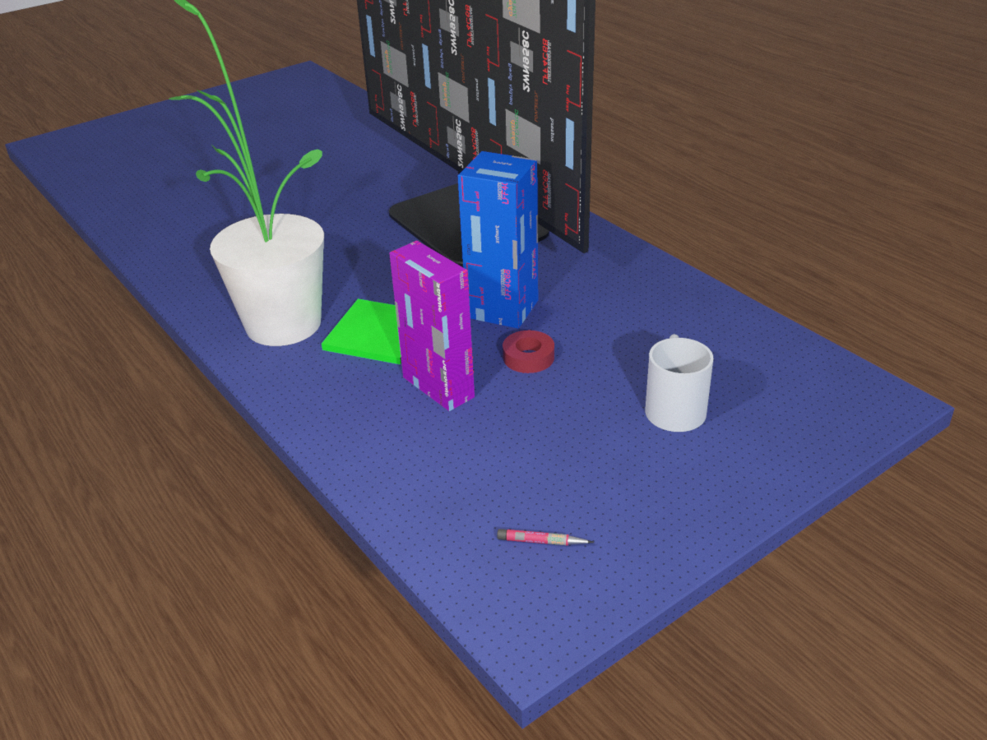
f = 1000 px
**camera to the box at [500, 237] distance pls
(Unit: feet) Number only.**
4

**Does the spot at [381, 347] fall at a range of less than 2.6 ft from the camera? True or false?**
false

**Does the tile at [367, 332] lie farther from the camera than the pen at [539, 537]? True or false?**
true

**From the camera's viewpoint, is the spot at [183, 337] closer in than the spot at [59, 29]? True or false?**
true

